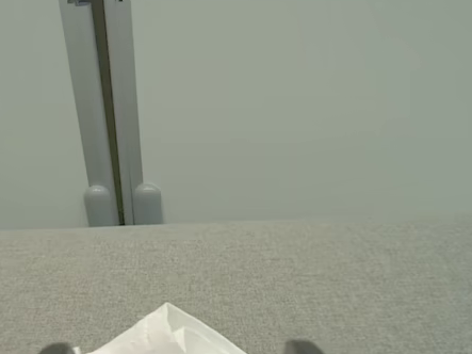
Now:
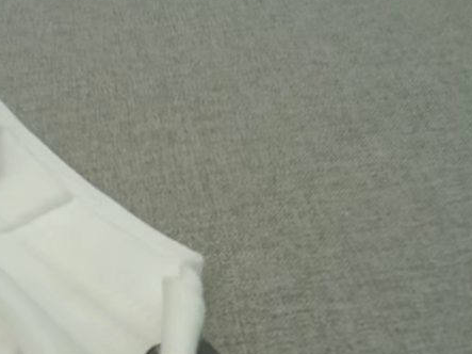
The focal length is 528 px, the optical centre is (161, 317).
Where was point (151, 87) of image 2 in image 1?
[283, 349]
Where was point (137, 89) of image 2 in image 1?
[275, 349]
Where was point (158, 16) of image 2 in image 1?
[282, 299]
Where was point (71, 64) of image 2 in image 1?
[233, 327]
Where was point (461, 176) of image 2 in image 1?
out of view
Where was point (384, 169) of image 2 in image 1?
out of view
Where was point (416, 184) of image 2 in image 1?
out of view
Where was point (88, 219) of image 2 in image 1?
out of view
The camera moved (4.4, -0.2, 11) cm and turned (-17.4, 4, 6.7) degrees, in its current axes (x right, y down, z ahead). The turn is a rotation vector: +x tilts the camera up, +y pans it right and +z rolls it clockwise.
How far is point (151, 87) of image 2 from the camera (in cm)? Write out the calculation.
Same point in image 1: (283, 349)
Lens distortion: small
With the camera's turn undone = (283, 349) rotated by (17.4, -4, -6.7) degrees = (241, 174)
Shift in x = 241 - 151 = 90 px
Pixels from centre = 241 - 161 = 80 px
Depth = (focal length * move right - pixels from centre * move ahead) / shift = (528 * 4.4 - 80 * 11) / 90 = (2323.2 - 880) / 90 = 1443.2 / 90 = 16.0 cm
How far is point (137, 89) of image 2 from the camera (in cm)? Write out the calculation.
Same point in image 1: (275, 349)
Lens distortion: small
With the camera's turn undone = (275, 349) rotated by (17.4, -4, -6.7) degrees = (233, 175)
Shift in x = 233 - 137 = 96 px
Pixels from centre = 233 - 161 = 72 px
Depth = (focal length * move right - pixels from centre * move ahead) / shift = (528 * 4.4 - 72 * 11) / 96 = (2323.2 - 792) / 96 = 1531.2 / 96 = 16.0 cm
